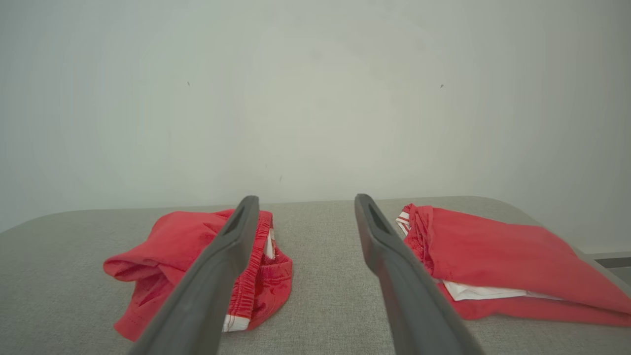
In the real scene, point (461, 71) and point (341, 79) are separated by 10.1 inches, point to point.
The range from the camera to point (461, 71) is 20.1 inches.
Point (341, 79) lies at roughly 20.8 inches from the camera.
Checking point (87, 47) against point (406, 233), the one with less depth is point (406, 233).
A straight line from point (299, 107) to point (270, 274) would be 16.2 inches long.
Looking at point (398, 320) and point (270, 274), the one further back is point (270, 274).
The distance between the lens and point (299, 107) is 21.9 inches.
